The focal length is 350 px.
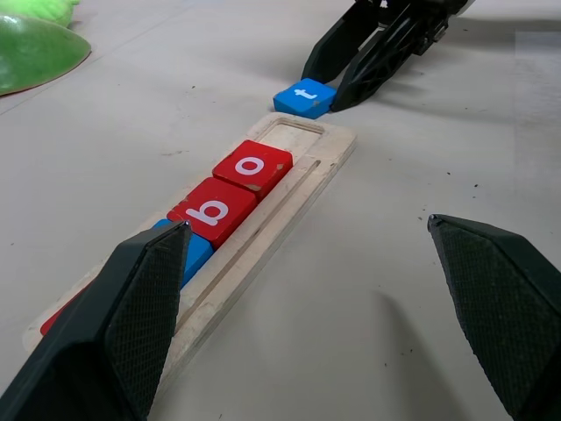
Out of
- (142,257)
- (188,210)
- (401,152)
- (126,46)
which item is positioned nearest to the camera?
(142,257)

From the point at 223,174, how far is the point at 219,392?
9.8 cm

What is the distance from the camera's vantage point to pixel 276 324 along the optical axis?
124 millimetres

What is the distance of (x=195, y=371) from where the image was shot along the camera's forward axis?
0.380ft

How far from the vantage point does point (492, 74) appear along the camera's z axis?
0.752ft

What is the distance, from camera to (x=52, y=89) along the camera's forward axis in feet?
0.955

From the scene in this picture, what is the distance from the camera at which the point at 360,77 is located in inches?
8.24

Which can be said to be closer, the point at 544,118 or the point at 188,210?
the point at 188,210

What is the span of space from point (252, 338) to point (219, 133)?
13.7 centimetres

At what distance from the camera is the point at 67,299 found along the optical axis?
135mm

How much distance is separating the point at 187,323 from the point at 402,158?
0.132 m

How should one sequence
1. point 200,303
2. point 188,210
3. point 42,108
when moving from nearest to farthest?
point 200,303 < point 188,210 < point 42,108

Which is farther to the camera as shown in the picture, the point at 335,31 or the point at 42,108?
the point at 42,108

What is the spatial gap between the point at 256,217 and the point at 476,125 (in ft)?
0.451

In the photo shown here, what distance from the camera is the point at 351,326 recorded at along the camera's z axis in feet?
0.394

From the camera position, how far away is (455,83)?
8.91 inches

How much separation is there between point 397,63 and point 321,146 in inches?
3.22

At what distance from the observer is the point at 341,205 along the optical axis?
0.531 feet

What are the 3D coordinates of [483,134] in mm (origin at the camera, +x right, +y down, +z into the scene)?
(112, -42, 187)

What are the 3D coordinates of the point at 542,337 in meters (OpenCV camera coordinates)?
(0.047, 0.023, 0.061)

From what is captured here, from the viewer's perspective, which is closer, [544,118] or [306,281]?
[306,281]

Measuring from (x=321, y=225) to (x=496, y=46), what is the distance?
221 mm

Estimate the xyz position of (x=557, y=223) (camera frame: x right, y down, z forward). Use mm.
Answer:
(115, 5, 141)
